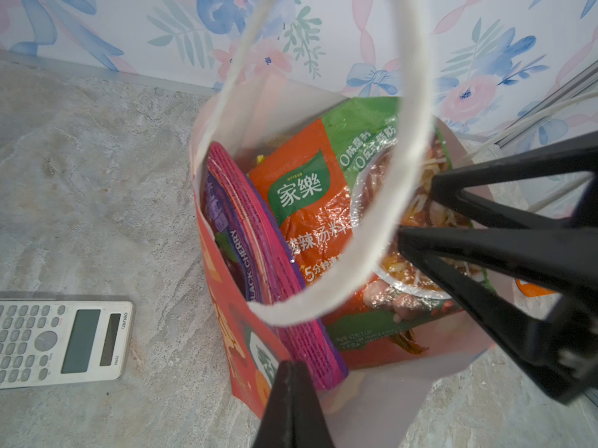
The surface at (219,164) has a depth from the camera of 145 mm.
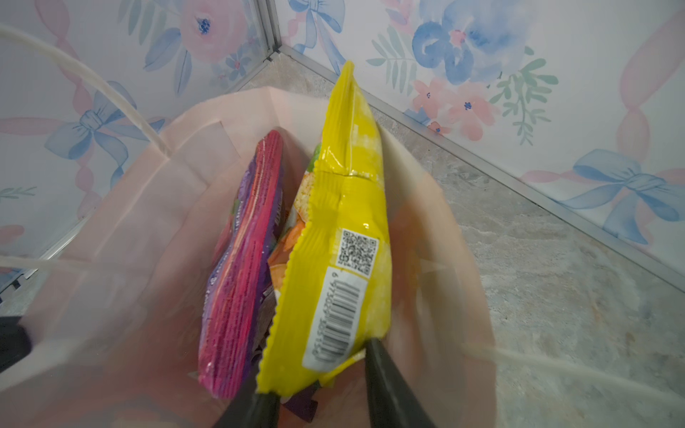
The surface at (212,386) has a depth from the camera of 106 mm.
